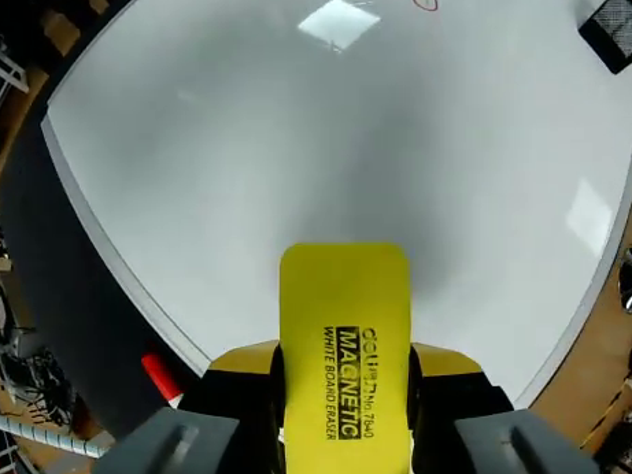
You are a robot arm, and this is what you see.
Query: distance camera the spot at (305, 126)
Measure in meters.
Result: 0.179
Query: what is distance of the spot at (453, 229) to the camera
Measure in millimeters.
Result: 165
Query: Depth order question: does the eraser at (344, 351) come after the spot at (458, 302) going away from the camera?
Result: no
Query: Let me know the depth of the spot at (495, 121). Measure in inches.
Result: 6.5
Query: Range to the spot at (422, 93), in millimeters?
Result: 172
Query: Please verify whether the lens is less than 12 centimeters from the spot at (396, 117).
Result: no
